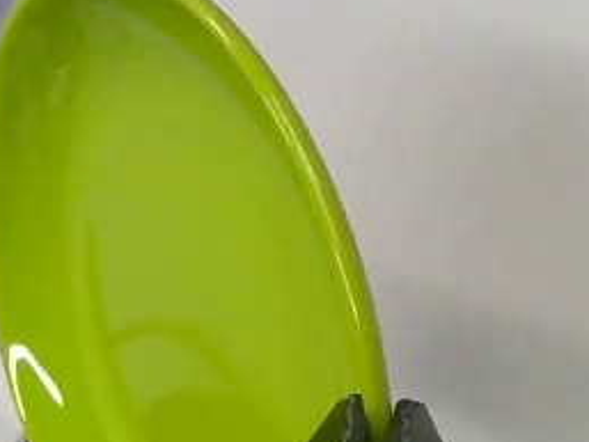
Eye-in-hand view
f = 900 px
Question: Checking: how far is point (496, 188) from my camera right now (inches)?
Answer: Close to 16.1in.

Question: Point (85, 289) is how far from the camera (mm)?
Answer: 255mm.

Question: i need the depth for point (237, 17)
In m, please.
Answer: Approximately 0.568m.

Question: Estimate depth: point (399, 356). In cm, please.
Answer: Its depth is about 40.9cm.

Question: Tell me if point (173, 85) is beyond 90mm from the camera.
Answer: yes

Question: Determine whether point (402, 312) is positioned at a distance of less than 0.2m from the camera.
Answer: no

